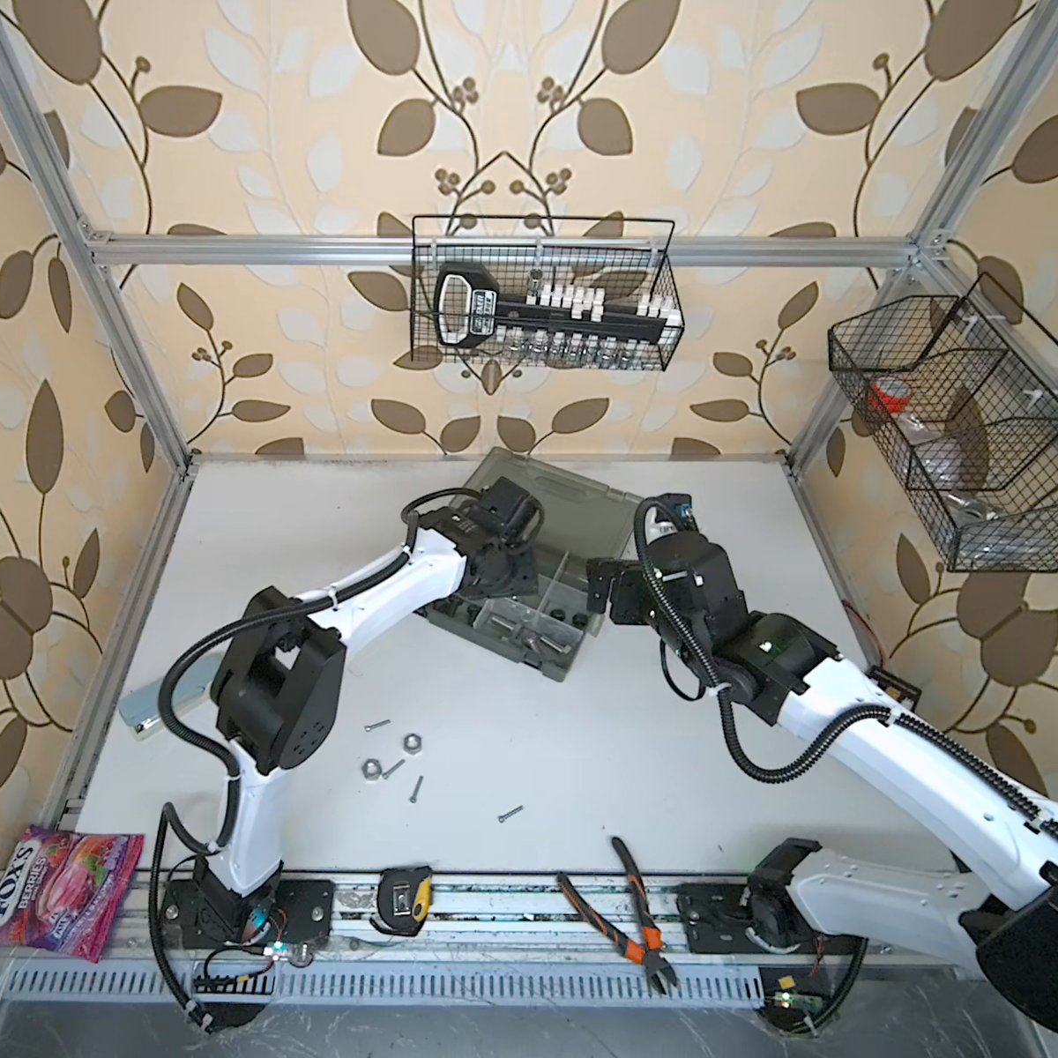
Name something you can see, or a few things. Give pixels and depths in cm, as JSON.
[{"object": "yellow black tape measure", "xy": [409, 890], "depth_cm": 74.4}, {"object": "pile of silver nuts", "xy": [412, 742], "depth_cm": 88.6}]
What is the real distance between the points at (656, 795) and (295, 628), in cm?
56.6
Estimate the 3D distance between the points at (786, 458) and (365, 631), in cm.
102.6
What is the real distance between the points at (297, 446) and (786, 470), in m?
0.93
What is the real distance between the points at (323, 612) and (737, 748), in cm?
34.8
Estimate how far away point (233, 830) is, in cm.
59.5
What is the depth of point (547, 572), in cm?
99.7
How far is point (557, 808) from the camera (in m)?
0.84
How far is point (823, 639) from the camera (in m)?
0.54
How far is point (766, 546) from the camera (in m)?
1.10
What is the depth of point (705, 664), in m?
0.54
